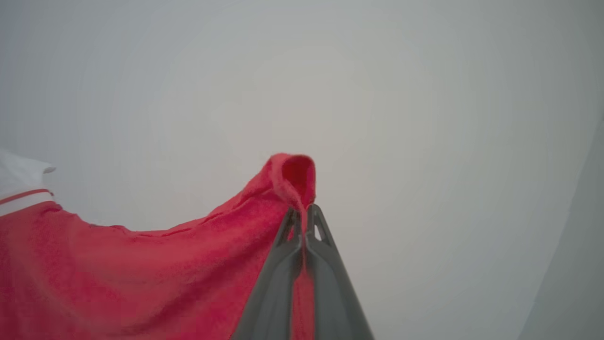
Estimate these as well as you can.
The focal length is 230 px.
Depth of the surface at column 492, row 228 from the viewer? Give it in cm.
34.9
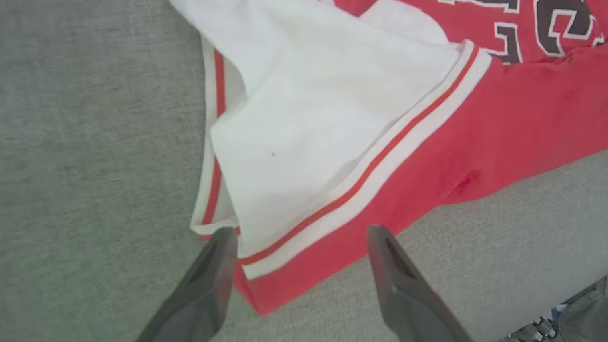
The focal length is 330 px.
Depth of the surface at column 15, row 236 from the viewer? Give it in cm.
11.3
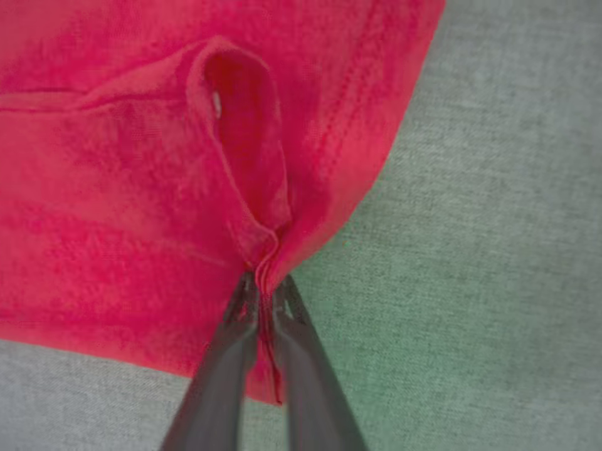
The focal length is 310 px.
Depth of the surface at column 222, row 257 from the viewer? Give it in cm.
9.3
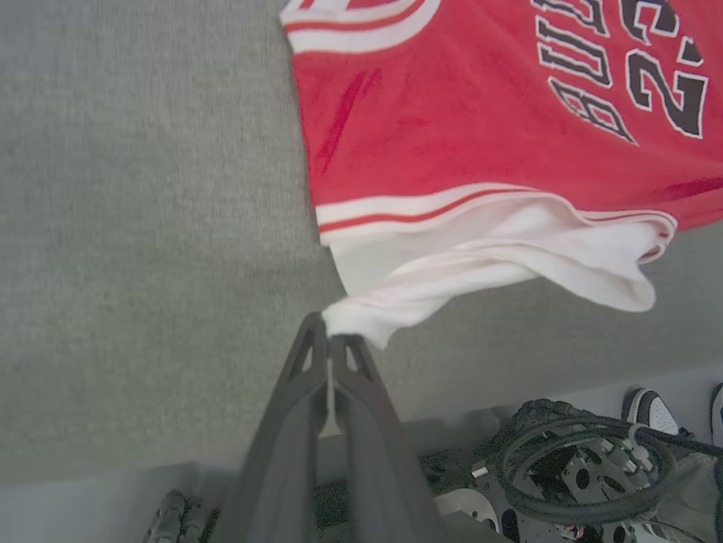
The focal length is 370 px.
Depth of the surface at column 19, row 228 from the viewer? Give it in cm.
12.0
